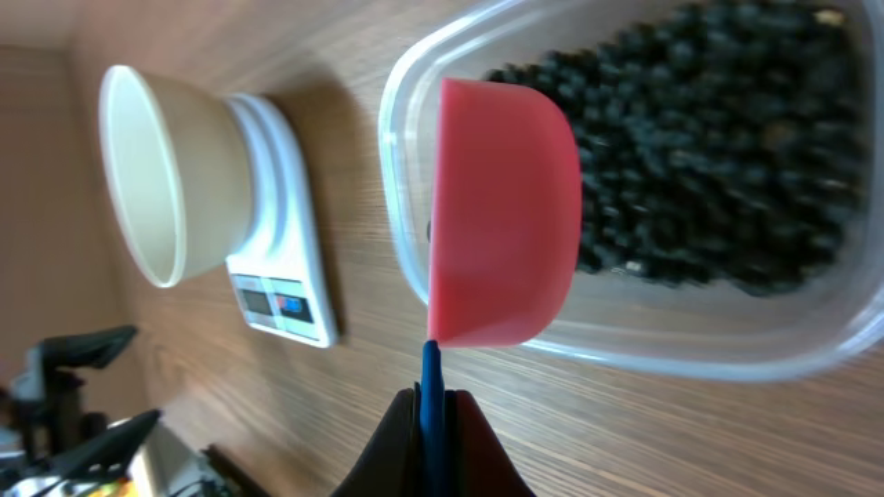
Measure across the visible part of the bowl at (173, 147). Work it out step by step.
Real size ≈ 14.2 cm
Edges: (156, 75), (201, 273)
Size in the image = √((201 - 156)² + (273 - 75)²) = 203 px
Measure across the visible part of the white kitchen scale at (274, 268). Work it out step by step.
Real size ≈ 21.4 cm
Edges: (243, 95), (289, 337)
Size in the image = √((289 - 243)² + (337 - 95)²) = 246 px
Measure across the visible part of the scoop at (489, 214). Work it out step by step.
Real size ≈ 3.7 cm
Edges: (432, 211), (579, 221)
Size in the image = √((579 - 432)² + (221 - 211)²) = 147 px
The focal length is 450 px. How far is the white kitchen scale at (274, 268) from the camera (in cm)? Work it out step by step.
Depth = focal length · real size / size in the image = 450 · 21.4 / 246 = 39.1 cm
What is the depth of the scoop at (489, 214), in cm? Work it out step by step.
Depth = focal length · real size / size in the image = 450 · 3.7 / 147 = 11.3 cm
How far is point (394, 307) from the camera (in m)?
0.326
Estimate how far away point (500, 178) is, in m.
0.105
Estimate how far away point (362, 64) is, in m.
0.296
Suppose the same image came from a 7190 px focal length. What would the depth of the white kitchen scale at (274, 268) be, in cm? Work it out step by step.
Depth = focal length · real size / size in the image = 7190 · 21.4 / 246 = 625.5 cm
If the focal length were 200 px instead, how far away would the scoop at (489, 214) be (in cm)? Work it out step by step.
Depth = focal length · real size / size in the image = 200 · 3.7 / 147 = 5.0 cm
